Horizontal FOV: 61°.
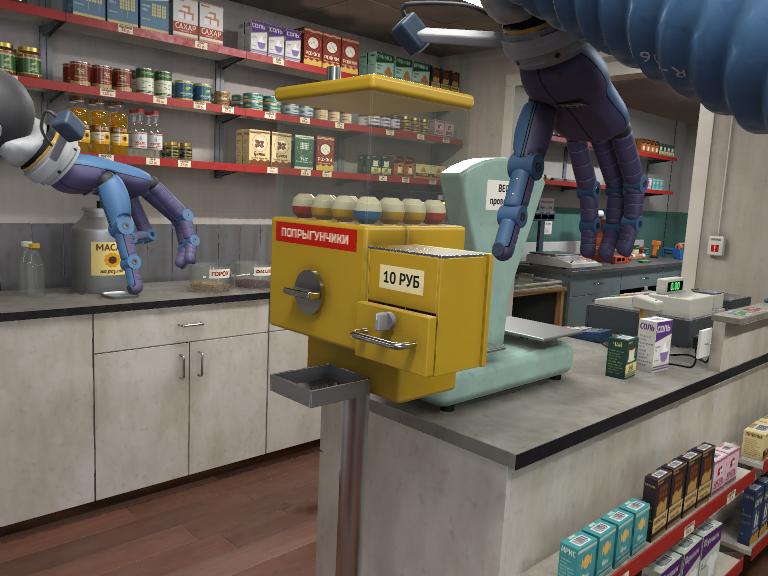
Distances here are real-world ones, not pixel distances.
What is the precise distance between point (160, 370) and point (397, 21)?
214.8 cm

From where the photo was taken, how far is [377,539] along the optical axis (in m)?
1.530

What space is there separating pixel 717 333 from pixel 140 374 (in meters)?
2.108

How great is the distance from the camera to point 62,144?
0.642 metres

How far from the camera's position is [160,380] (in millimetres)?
2709

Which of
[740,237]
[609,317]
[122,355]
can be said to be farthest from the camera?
[740,237]

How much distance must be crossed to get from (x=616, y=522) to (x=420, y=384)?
573mm

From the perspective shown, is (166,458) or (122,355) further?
(166,458)

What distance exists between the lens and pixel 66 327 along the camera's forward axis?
2423mm

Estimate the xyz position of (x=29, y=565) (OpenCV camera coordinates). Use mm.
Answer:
(-1228, 961, 2261)

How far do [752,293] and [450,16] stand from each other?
1.976 m

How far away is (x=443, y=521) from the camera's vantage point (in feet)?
4.502

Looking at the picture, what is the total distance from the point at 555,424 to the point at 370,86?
826mm

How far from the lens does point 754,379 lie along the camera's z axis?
2.216 metres

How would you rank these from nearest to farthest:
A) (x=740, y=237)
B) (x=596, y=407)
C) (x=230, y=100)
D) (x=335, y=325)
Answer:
(x=335, y=325)
(x=596, y=407)
(x=740, y=237)
(x=230, y=100)

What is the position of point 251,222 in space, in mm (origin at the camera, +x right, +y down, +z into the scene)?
(-706, -349, 3476)

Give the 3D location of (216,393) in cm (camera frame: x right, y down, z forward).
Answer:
(-74.4, 46.9, 290.1)

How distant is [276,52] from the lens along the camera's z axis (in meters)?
3.162

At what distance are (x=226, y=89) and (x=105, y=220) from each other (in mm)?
972

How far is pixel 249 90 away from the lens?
3363 millimetres

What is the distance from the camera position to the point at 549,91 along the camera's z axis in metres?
0.472

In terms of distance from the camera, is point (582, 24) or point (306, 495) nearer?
point (582, 24)

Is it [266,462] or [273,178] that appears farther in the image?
[273,178]
